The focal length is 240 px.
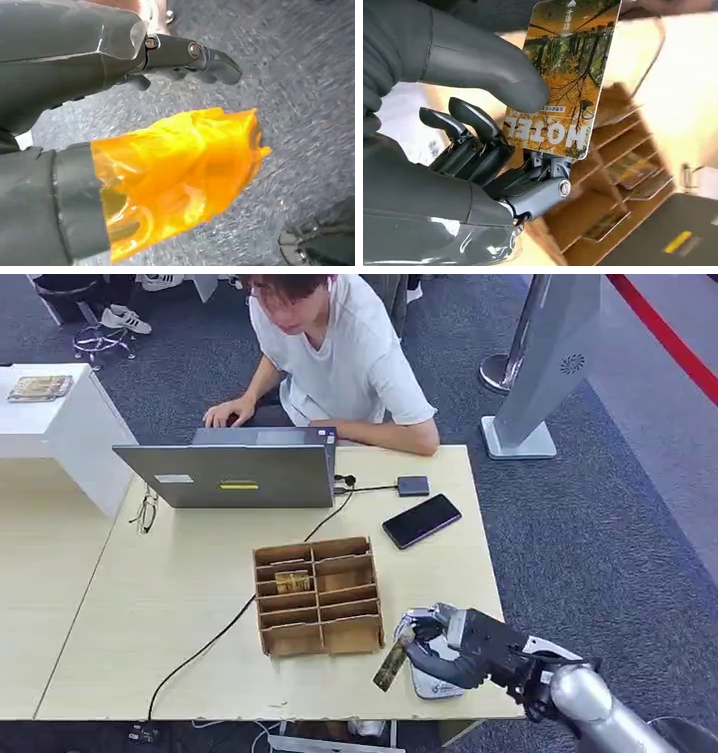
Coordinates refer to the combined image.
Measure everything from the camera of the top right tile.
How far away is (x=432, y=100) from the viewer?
0.880 ft

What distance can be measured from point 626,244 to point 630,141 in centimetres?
24.7

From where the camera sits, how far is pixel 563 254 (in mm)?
274

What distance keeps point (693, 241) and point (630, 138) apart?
0.249 metres

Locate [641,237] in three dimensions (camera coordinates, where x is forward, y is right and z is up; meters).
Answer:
(0.469, 0.201, -0.209)

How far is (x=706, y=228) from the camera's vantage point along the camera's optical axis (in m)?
0.440

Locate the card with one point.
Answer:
(563, 78)

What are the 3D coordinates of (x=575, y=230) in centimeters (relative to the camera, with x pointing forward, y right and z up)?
(27.6, 4.0, -11.4)

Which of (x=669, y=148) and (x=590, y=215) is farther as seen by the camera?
(x=669, y=148)

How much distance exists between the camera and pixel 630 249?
446 mm

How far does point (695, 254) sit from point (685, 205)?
16.2 cm

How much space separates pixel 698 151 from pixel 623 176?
47.3cm

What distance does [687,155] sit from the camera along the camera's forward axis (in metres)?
0.616

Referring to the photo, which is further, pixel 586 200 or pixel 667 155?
pixel 667 155

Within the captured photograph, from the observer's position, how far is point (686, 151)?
607mm

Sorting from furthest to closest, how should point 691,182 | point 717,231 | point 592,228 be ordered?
point 691,182, point 717,231, point 592,228

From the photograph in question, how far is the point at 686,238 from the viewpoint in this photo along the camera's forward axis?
1.409ft

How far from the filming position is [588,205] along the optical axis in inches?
12.19
